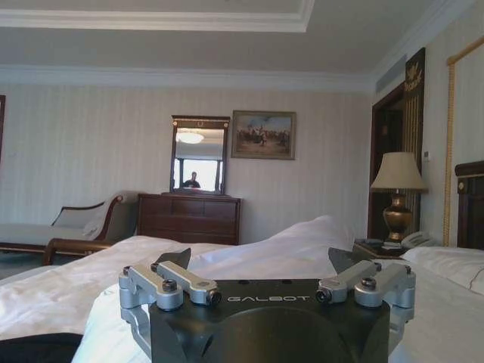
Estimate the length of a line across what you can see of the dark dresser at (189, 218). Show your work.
Real span ≈ 112.0 cm
Edge pixels: (139, 216), (239, 220)
Apparent span = √((239 − 139)² + (220 − 216)²) = 100 px
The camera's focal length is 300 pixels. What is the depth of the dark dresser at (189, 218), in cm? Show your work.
Depth = focal length × real span / apparent span = 300 × 112.0 / 100 = 336.0 cm
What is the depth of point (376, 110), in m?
3.486
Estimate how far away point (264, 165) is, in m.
3.708
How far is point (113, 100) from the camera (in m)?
3.826
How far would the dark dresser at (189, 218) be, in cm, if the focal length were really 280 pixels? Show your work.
Depth = focal length × real span / apparent span = 280 × 112.0 / 100 = 313.6 cm
